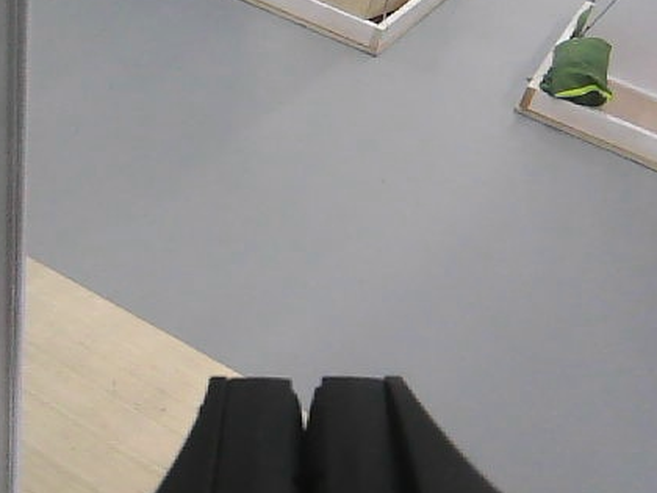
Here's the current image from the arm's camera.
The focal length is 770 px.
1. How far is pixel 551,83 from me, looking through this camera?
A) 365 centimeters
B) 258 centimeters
B
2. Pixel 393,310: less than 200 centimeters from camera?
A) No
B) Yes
B
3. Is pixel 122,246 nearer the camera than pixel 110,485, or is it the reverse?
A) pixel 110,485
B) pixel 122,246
A
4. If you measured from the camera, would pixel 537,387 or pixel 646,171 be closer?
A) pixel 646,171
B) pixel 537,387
B
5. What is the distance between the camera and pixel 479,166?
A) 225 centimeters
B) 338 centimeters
A
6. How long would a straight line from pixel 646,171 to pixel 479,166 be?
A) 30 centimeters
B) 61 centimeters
B
